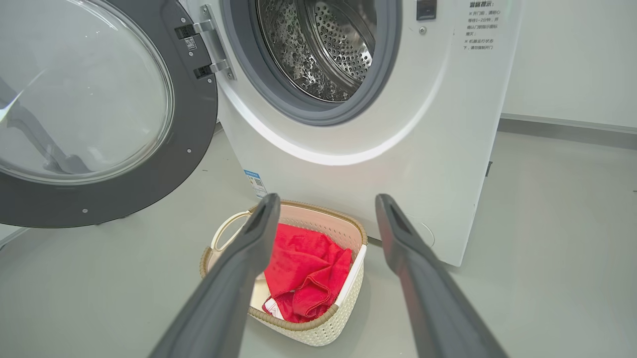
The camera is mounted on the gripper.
Give me the range from the camera to the drum at <323, 49>. 77.0cm
ok so the spot at <305, 111> and the spot at <490, 34>, which one is further away from the camera in this shot the spot at <305, 111>
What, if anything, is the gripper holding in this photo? Nothing; it is empty
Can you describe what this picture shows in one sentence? An open gripper points toward a basket holding red fabric, on a grey floor in front of a white front-loading washing machine with its round door open.
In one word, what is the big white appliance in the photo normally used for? Washing
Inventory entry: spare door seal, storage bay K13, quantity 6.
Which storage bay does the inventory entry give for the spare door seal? The spare door seal is listed in storage bay K13.
